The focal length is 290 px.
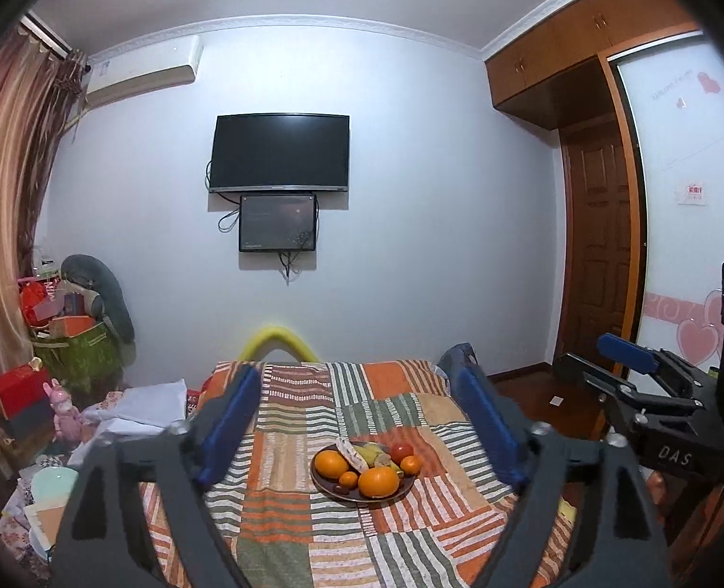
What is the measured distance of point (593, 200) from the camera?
1.553 m

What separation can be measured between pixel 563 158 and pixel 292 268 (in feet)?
7.240

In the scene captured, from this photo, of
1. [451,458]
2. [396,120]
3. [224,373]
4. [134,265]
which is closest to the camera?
[451,458]

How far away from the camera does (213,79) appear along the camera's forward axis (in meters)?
1.213

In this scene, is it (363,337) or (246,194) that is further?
(363,337)

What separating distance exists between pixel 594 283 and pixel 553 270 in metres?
0.409

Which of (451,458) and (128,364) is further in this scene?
(128,364)

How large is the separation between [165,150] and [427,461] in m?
1.832

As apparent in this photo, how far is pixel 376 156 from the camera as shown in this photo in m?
1.527

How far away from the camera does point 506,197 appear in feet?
5.808

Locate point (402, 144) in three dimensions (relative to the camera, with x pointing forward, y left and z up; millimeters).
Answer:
(1550, -241, 879)

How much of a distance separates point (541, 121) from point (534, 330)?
1688 millimetres

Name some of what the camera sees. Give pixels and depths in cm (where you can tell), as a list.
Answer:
- red tomato [401,452]: 49.9 cm
- pink toy [65,410]
- TV [278,152]: 132.6 cm
- striped patchwork cloth [303,522]: 35.0 cm
- wooden door [599,255]: 156.8 cm

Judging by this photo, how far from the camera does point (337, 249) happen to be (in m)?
1.557

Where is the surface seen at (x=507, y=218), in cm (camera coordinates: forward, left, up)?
(179.4, -100.1, 52.0)

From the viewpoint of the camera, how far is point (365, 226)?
5.163ft

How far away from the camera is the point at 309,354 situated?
1584mm

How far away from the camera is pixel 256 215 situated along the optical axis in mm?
1352
